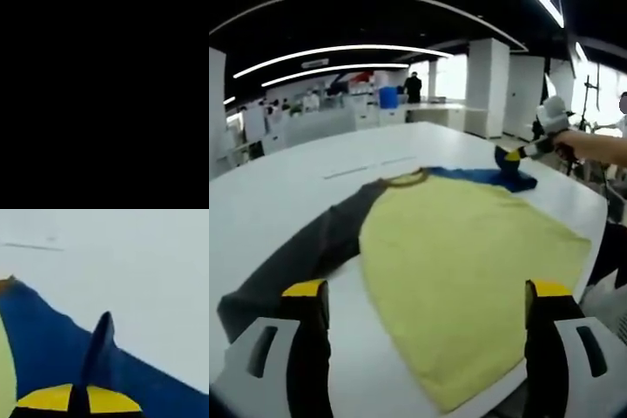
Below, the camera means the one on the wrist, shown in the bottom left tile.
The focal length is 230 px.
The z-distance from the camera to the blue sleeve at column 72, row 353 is 8.6 inches.
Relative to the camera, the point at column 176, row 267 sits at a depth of 13.1 inches.
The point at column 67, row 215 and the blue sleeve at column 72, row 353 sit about 14.9 inches from each other.
